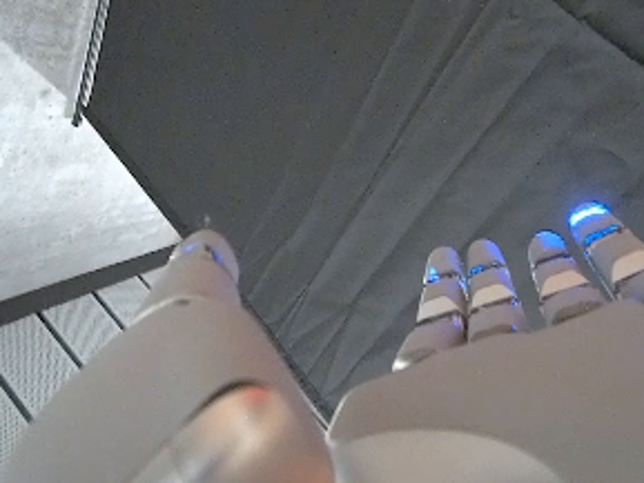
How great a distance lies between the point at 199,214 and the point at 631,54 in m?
0.847

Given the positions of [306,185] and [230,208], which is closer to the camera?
[306,185]

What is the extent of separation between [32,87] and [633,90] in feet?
4.093

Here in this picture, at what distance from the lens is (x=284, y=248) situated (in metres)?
0.973

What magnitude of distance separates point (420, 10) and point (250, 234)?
51.9 centimetres

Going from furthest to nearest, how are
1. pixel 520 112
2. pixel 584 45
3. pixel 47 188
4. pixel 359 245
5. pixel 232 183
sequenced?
1. pixel 47 188
2. pixel 232 183
3. pixel 359 245
4. pixel 520 112
5. pixel 584 45

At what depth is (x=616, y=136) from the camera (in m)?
0.615

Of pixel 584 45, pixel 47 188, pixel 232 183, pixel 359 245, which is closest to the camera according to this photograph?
pixel 584 45

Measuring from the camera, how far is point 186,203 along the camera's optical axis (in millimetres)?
1118

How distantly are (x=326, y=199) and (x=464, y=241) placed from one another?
26.1 centimetres

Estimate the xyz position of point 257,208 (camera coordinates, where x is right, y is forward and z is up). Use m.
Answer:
(-0.125, 0.995, 0.064)

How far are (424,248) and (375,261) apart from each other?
3.81 inches

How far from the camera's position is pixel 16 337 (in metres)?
1.573

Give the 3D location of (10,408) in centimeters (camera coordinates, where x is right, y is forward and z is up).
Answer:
(-82.3, 141.3, -40.4)

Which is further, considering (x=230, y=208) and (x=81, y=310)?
(x=81, y=310)

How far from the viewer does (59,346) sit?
1621 millimetres

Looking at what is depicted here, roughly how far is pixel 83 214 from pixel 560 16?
1.496 m

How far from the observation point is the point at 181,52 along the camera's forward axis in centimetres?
103.5

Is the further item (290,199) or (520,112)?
(290,199)

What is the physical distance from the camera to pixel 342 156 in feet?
2.819

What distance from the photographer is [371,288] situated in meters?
0.881

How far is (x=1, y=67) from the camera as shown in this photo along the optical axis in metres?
1.111

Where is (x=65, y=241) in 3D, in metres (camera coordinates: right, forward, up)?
(-0.816, 1.661, 0.006)
